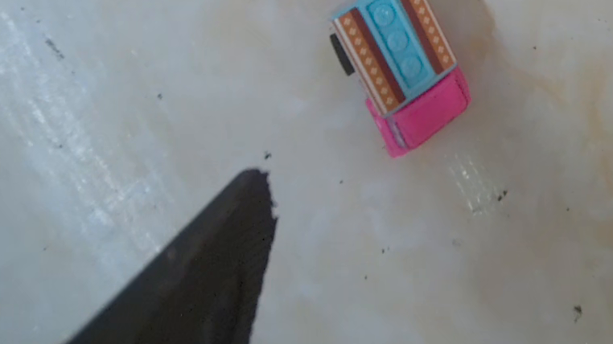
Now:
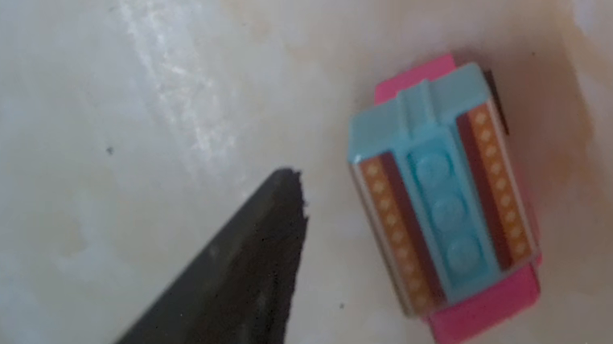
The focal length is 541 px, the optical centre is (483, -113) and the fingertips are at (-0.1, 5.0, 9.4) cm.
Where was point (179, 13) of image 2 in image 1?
out of view
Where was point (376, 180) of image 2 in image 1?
[350, 27]
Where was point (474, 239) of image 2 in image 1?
[416, 56]
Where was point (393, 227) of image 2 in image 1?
[365, 55]
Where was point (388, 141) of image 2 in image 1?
[354, 3]
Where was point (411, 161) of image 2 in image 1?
[369, 11]
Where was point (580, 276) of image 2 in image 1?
[504, 125]
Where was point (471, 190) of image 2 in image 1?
[410, 26]
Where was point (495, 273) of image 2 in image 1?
[432, 76]
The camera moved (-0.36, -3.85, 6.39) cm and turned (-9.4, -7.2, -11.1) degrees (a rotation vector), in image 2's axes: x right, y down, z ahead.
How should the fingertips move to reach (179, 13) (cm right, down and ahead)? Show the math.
Match in image 1: out of view, so can't triangulate
Estimated depth ≈ 11.2 cm
Right of the camera ≈ -6.3 cm
Down from the camera ≈ 2.4 cm
From the fingertips = (right, down, depth) - fingertips = (-6.3, 2.4, 11.2) - (-0.1, 5.0, 9.4) = (-6.2, -2.6, 1.8) cm
Would the fingertips close on that exact spot? no
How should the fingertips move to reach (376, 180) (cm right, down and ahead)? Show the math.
Match in image 1: (350, 27)
Lens distortion: small
Without the rotation = (350, 27) rotated by (9.4, 7.2, 11.1) degrees = (408, -87)
Shift in y = -87 - 180 = -267 px
Pixels from centre = -87 - (-113) = 26 px
Depth = (focal length · move down - pixels from centre · move ahead) / shift = (541 · (-3.85) - 26 · 6.39) / (-267) = (-2082.85 - 166.14) / (-267) = -2248.99 / (-267) = 8.4 cm
Right of the camera ≈ -1.7 cm
Down from the camera ≈ 4.3 cm
From the fingertips = (right, down, depth) - fingertips = (-1.7, 4.3, 8.4) - (-0.1, 5.0, 9.4) = (-1.6, -0.7, -1.0) cm
Would the fingertips close on that exact spot? maybe
